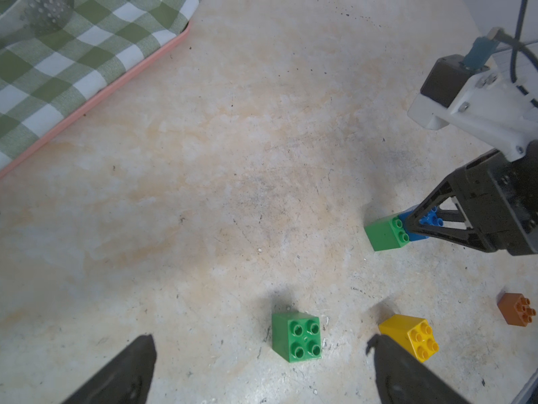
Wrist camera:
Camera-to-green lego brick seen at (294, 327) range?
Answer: ~18.9 cm
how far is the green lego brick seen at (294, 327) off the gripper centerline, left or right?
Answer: Right 3.2 cm
